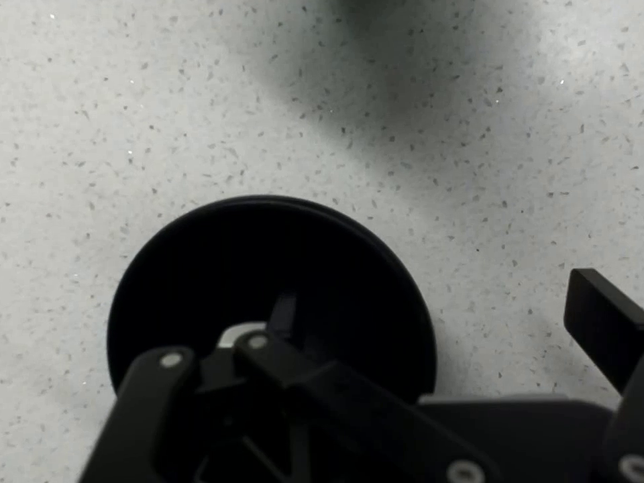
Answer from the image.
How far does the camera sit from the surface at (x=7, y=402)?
In camera coordinates, the surface at (x=7, y=402) has a depth of 26.1 cm.
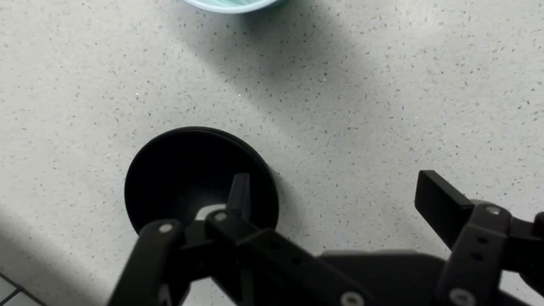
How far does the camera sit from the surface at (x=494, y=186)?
In camera coordinates, the surface at (x=494, y=186) has a depth of 27.2 cm.
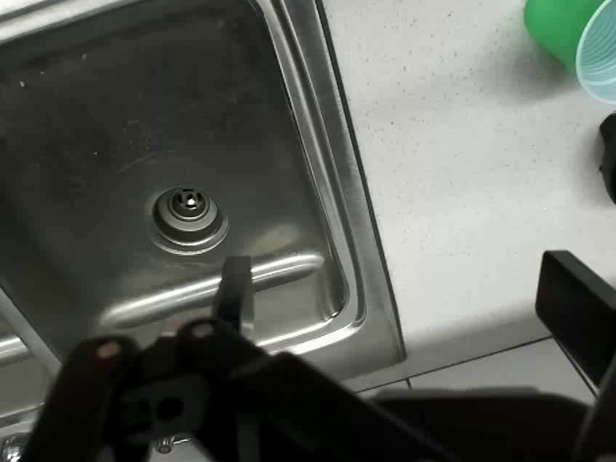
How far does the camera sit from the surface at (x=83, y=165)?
In camera coordinates, the surface at (x=83, y=165) has a depth of 60.4 cm.
